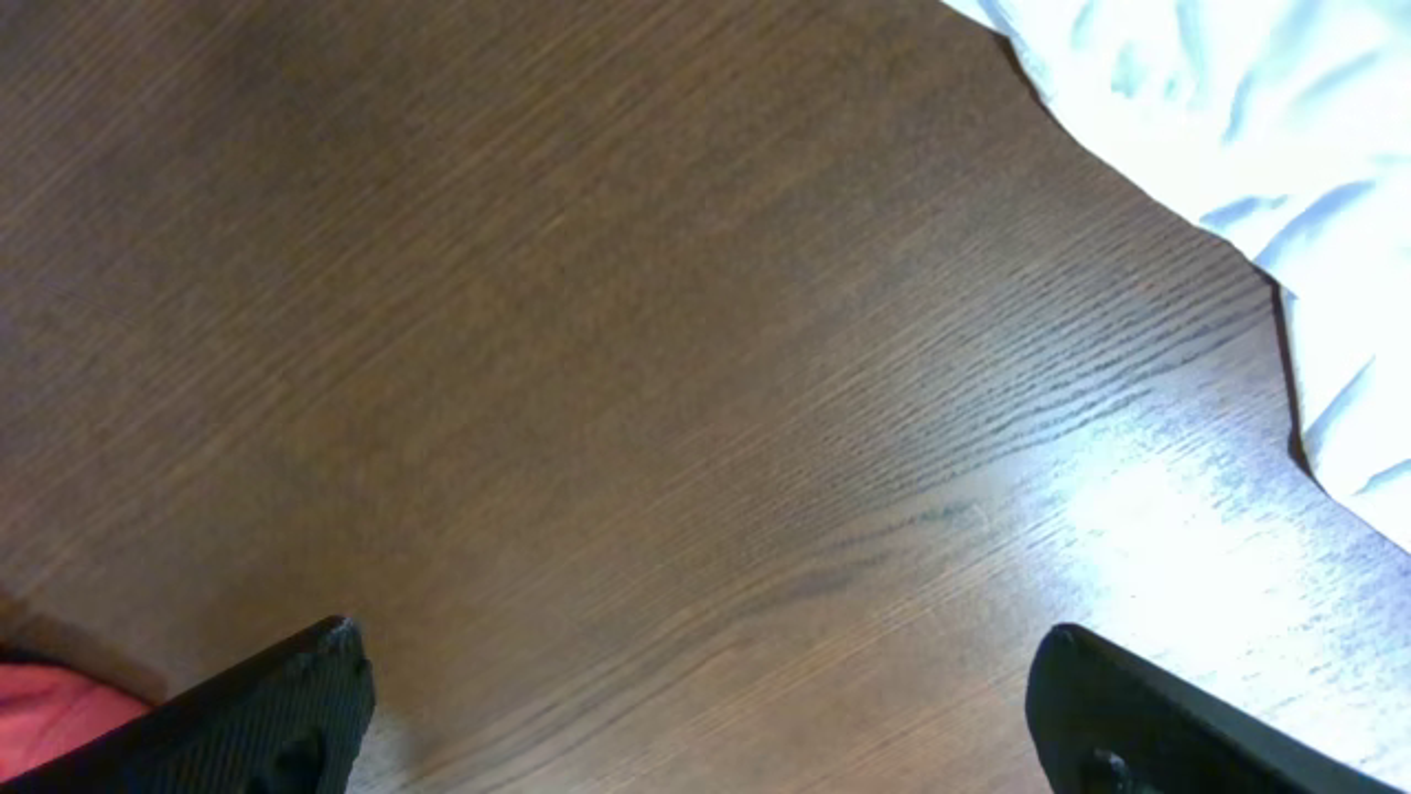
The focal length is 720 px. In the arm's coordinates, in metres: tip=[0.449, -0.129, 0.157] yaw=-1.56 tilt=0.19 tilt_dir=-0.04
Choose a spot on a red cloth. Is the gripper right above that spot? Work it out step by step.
Red cloth: pixel (60, 709)
Going straight down, the gripper lands at: (696, 384)
Gap right in the image: about -0.249 m
Gap up in the image: about -0.132 m
Image right, in the arm's axes = (cos(yaw), sin(yaw)) = (cos(-1.56), sin(-1.56)) = (0.011, -1.000)
Image up, in the arm's axes = (-sin(yaw), cos(yaw)) = (1.000, 0.011)
Move = gap right * image right + gap up * image up = -0.249 * (0.011, -1.000) + (-0.132) * (1.000, 0.011) = (-0.135, 0.248) m
Target = tip + move = (0.449, -0.129) + (-0.135, 0.248) = (0.314, 0.119) m
Distance to move = sqrt((-0.135)^2 + 0.248^2) = 0.282 m
Lined up (within 0.02 m)? 0.282 >= 0.02, so no
